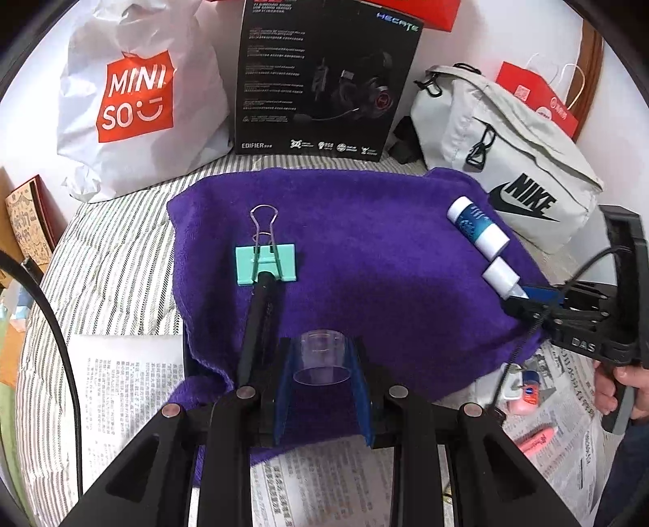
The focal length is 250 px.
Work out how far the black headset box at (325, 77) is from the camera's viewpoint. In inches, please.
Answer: ~8.7 inches.
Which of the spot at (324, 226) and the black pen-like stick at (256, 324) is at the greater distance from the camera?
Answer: The spot at (324, 226).
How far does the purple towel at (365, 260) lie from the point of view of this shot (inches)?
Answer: ~8.0 inches.
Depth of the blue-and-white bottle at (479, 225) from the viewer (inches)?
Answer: ~8.9 inches.
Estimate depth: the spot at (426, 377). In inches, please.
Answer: ~5.9 inches.
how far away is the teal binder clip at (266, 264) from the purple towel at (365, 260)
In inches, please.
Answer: ~3.2 inches.
